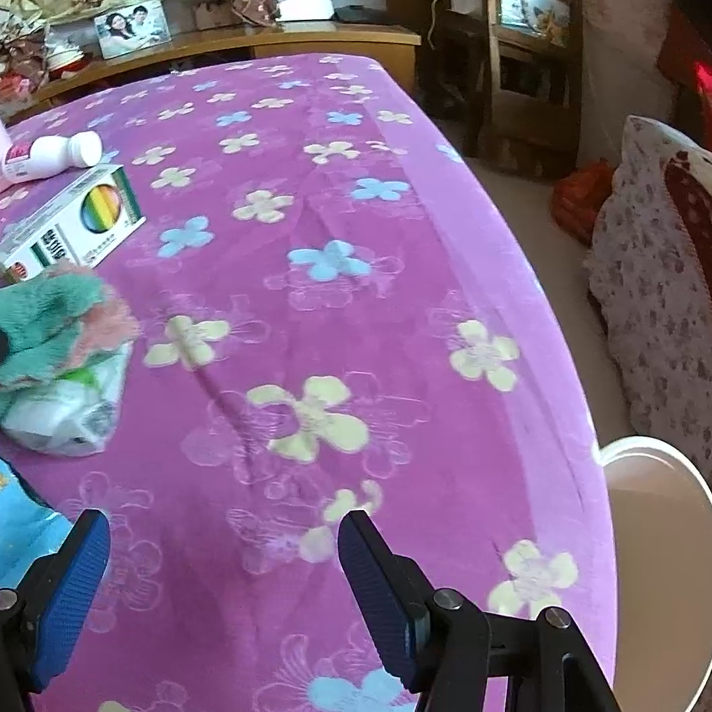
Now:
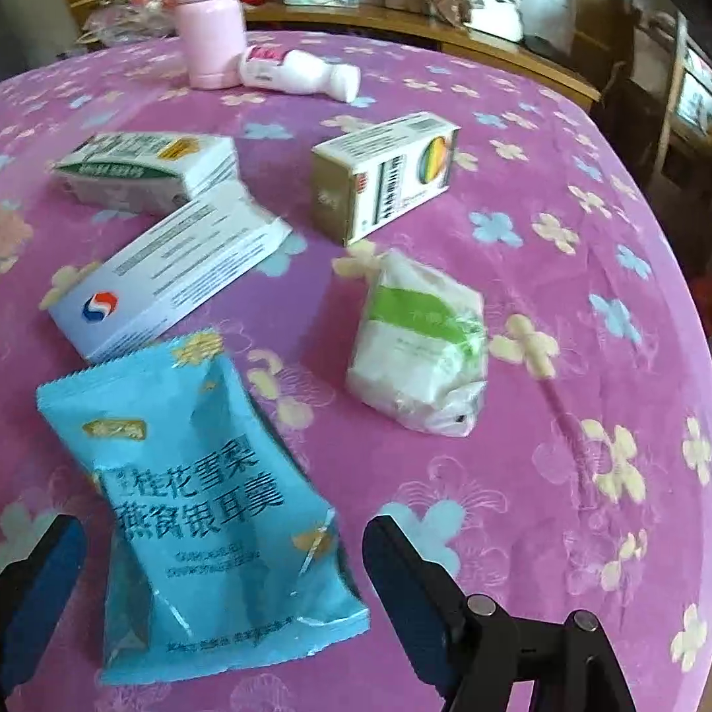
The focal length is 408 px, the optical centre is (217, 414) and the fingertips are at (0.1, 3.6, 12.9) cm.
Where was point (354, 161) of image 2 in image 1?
[5, 257]
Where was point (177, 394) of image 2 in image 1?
out of view
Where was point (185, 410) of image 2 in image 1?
out of view
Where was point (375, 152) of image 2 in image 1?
[27, 237]
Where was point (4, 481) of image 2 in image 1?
out of view
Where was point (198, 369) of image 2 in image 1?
out of view
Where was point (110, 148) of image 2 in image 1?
out of view
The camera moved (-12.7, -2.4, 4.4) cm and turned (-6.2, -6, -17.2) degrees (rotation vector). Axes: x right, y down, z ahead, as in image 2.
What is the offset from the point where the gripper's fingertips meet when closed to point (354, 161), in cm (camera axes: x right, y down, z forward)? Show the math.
Same point in image 1: (5, 257)
Lens distortion: too large to triangulate
Depth ≈ 15.0 cm
Right of the camera ≈ 6.1 cm
Down from the camera ≈ -11.4 cm
Offset = (right, down, depth) − fingertips = (6.1, -11.4, 15.0) − (0.1, 3.6, 12.9) = (6.0, -15.0, 2.1) cm
Between the fingers? no
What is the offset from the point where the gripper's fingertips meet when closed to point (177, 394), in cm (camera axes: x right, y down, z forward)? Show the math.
Same point in image 1: out of view, so can't triangulate
Depth ≈ 14.6 cm
Right of the camera = (x − centre x) × depth / focal length = (177 − 217) × 14.6 / 408 = -1.4 cm
Down from the camera = (y − centre y) × depth / focal length = (394 − 414) × 14.6 / 408 = -0.7 cm
Offset = (right, down, depth) − fingertips = (-1.4, -0.7, 14.6) − (0.1, 3.6, 12.9) = (-1.5, -4.3, 1.7) cm
Between the fingers? no
